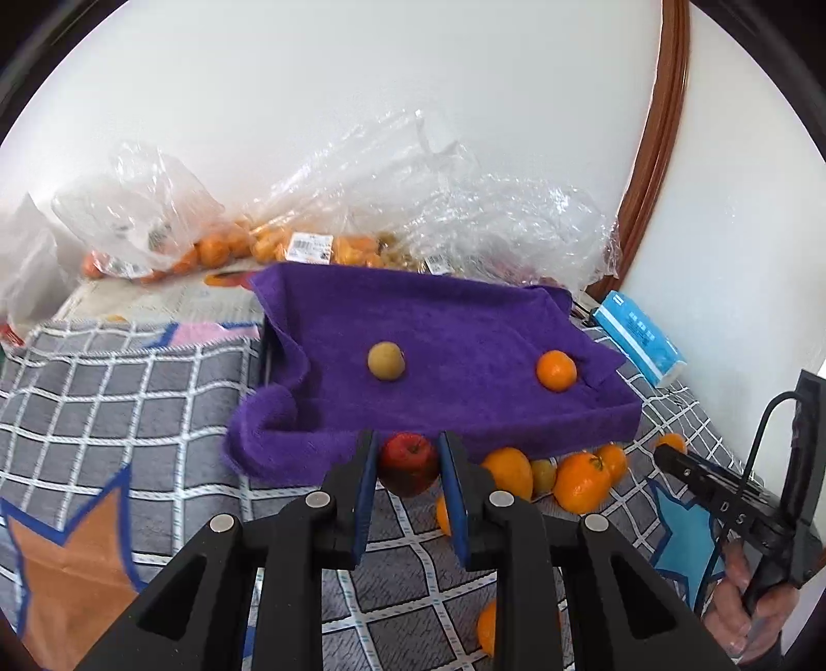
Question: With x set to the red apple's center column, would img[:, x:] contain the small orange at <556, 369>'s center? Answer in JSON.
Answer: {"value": "yes"}

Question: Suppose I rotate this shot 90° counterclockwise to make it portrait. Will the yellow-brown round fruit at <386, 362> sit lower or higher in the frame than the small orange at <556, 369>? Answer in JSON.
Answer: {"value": "lower"}

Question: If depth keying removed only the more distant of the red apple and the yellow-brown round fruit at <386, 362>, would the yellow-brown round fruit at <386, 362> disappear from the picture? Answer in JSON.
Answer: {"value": "yes"}

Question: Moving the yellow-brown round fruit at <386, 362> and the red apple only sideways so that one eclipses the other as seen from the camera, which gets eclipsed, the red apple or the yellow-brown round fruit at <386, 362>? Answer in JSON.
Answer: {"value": "the yellow-brown round fruit"}

